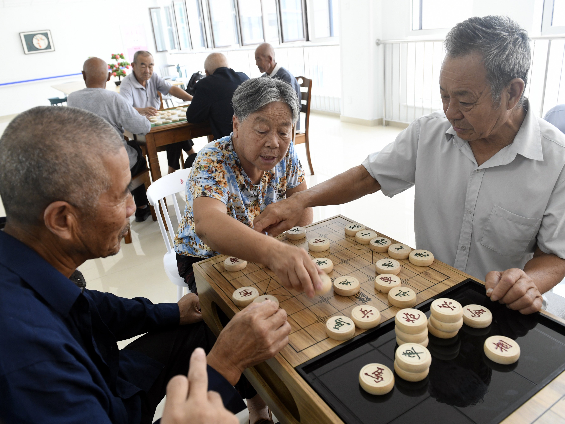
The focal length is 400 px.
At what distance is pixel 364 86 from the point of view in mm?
6272

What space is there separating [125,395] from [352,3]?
6166 millimetres

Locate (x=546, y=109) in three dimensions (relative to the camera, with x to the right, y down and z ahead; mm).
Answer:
(3041, -1182, 4686)

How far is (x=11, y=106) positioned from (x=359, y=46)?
1047cm

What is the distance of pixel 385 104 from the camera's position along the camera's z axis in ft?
20.8

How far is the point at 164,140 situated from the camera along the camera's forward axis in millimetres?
3830

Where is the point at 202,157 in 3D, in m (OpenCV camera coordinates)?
(-0.32, -0.22, 1.61)

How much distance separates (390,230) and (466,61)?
2131mm

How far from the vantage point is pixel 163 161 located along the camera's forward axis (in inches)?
242

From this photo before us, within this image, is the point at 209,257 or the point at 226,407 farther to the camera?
the point at 209,257

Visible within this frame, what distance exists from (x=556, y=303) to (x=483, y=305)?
68 cm

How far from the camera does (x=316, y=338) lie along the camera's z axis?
966 mm

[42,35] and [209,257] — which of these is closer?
[209,257]

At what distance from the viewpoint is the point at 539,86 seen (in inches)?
182

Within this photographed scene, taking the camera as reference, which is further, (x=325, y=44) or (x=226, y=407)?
(x=325, y=44)

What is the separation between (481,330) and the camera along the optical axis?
97cm

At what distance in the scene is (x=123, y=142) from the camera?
1.05 m

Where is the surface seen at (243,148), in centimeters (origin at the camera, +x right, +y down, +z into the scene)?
(-16, -26, 160)

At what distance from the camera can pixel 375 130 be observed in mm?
6217

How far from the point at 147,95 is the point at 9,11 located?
9369 mm

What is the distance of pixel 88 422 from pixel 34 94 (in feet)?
44.2

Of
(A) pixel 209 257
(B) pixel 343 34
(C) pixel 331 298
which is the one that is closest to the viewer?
(C) pixel 331 298

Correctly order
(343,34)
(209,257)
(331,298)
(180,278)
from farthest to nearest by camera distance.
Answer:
1. (343,34)
2. (180,278)
3. (209,257)
4. (331,298)
